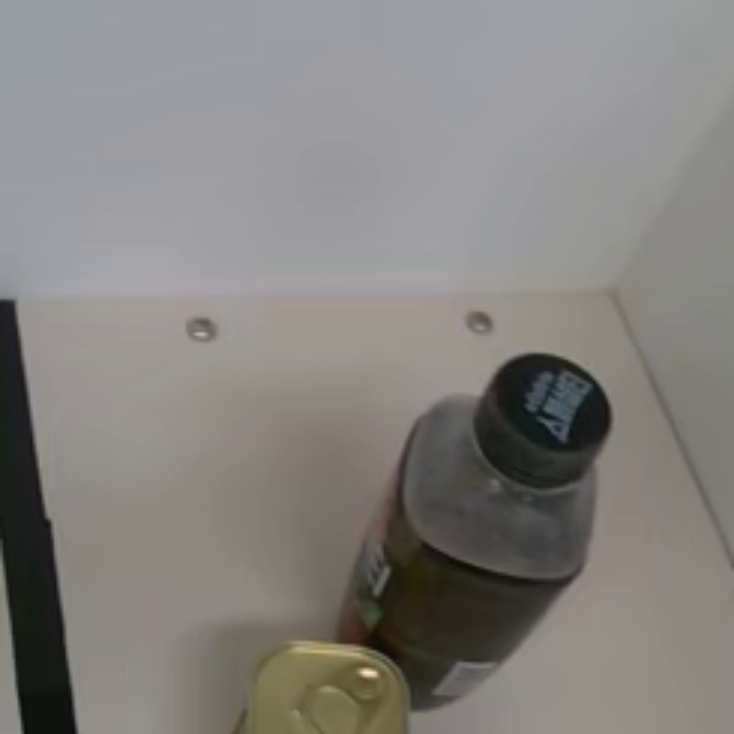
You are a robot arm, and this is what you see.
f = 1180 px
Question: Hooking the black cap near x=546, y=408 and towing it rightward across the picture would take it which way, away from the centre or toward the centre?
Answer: Away from the centre.

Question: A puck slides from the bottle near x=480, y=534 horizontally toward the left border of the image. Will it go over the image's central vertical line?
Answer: Yes.

